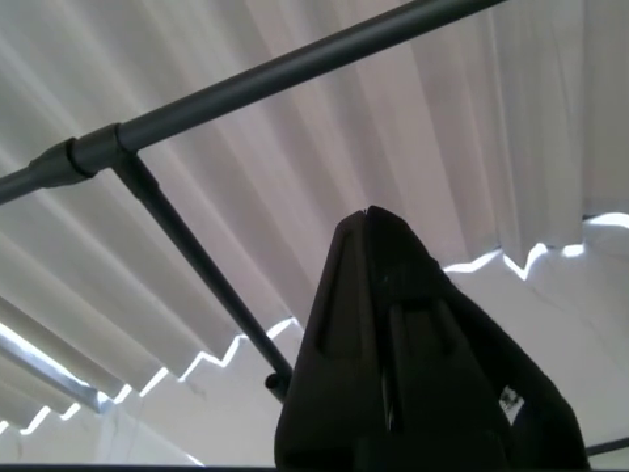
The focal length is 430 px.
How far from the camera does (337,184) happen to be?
113.9 centimetres

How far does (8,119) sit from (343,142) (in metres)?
0.745

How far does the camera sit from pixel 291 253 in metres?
1.268

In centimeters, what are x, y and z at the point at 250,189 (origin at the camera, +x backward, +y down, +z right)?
(-109.7, -11.9, -16.0)

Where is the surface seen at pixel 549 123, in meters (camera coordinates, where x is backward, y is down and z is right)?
(-1.112, -0.300, 0.630)

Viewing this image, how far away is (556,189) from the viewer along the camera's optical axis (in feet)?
4.105

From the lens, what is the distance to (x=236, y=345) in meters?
1.597

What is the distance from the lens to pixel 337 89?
971 millimetres

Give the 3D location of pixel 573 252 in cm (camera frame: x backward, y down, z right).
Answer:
(-134.2, 5.3, 83.8)

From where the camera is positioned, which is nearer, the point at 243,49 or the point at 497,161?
the point at 243,49

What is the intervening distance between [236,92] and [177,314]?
3.907 feet

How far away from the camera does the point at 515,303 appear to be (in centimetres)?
131.1

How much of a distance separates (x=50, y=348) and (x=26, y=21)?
993 millimetres

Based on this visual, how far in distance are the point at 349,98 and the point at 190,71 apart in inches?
13.92

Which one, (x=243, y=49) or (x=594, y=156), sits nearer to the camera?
(x=243, y=49)

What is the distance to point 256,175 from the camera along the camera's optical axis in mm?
1071

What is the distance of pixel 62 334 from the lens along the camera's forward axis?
53.57 inches

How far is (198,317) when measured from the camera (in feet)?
4.688

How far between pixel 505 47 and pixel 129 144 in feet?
3.032

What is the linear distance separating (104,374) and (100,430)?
9.16 inches

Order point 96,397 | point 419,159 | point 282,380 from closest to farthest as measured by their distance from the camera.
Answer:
point 282,380
point 419,159
point 96,397

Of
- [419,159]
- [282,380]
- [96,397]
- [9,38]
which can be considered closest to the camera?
[282,380]

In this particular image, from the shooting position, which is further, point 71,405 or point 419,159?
point 71,405
